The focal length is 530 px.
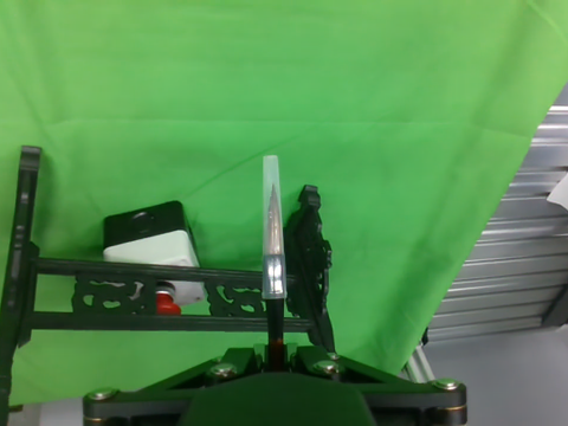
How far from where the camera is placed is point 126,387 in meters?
0.709

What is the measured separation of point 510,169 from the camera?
0.532m

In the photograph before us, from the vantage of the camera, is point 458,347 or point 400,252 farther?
point 458,347

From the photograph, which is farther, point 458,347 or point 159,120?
point 458,347

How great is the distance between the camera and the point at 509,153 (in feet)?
1.702

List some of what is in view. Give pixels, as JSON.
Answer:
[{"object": "brush", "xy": [272, 237]}]

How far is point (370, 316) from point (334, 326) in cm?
5.1

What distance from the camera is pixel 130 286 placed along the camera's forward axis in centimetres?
42.1

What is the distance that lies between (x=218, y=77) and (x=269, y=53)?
0.042 metres

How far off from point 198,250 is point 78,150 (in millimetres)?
166

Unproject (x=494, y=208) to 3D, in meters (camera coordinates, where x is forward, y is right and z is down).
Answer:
(0.566, 0.222, -0.004)

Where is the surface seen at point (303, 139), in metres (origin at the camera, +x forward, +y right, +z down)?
(0.466, 0.017, -0.065)

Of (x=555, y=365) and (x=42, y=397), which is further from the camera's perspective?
(x=555, y=365)

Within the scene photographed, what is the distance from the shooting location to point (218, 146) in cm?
44.9

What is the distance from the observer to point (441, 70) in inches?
17.52

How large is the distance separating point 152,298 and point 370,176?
0.238 m

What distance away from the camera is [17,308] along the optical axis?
1.182 ft

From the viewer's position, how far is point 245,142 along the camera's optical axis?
0.453 m
